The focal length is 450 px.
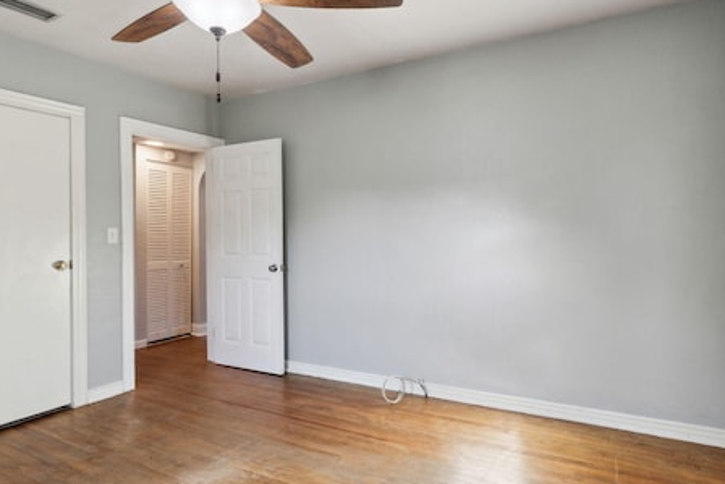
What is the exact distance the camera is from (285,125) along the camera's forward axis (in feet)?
13.7

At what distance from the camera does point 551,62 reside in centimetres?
293

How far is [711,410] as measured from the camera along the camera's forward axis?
8.12 ft

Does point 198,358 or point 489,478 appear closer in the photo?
point 489,478

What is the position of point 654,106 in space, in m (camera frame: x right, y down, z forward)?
(1.74, -0.80, 2.61)

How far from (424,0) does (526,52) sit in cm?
87

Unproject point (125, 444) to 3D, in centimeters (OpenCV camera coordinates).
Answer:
(-140, 121, 277)

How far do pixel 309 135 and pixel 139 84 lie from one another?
1436 mm

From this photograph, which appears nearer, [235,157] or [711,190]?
[711,190]

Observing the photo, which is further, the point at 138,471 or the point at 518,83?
the point at 518,83

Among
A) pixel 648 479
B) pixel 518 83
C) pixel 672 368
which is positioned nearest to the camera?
pixel 648 479

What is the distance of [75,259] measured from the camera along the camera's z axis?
11.2 feet

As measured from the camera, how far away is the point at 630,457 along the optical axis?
239 centimetres

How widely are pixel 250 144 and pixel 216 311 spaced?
1.63 meters

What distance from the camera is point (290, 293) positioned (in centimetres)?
416

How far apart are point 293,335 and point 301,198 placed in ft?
4.08

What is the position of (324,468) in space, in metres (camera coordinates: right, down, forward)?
(-0.19, 1.20, 2.41)

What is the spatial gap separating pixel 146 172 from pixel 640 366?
5253 millimetres

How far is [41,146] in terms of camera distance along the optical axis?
10.6 ft

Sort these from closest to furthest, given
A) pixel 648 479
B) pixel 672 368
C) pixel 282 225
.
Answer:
1. pixel 648 479
2. pixel 672 368
3. pixel 282 225

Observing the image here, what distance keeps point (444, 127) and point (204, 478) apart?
2678 mm

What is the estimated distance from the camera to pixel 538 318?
297cm

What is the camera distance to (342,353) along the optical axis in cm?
386
